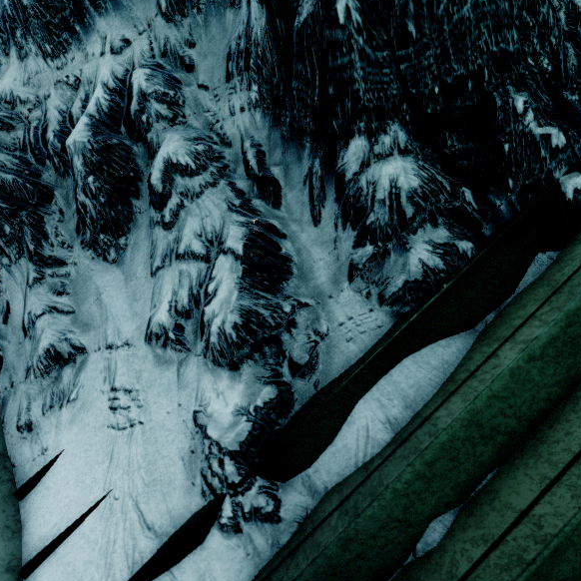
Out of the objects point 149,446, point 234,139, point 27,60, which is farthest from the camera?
point 27,60

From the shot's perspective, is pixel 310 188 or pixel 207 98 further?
pixel 207 98

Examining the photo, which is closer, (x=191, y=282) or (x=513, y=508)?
(x=513, y=508)

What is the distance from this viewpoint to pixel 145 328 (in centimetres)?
98

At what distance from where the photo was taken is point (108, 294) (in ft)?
3.47

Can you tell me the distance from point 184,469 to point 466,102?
3.92 feet

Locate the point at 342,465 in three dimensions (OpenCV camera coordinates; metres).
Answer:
(0.12, 0.41, 0.77)

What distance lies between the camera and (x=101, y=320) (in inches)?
40.9

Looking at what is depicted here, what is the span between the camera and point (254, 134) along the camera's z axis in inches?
41.0

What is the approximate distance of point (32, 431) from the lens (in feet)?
3.37

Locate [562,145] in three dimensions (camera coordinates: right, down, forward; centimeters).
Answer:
(71, -38, 84)

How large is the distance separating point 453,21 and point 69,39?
144cm

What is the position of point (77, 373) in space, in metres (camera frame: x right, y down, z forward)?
(-0.69, 0.27, 1.03)

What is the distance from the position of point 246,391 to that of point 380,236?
533mm

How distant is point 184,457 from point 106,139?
106 cm

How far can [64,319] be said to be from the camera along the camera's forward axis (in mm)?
1067

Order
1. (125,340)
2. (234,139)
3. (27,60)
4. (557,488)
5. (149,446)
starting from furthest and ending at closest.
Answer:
(27,60), (234,139), (125,340), (149,446), (557,488)

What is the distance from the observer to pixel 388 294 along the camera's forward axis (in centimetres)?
85

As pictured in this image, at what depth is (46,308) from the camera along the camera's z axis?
3.53 ft

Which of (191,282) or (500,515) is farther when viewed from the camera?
(191,282)

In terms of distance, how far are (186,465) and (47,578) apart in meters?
0.44

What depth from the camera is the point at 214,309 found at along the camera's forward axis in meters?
0.84

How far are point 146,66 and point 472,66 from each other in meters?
1.09
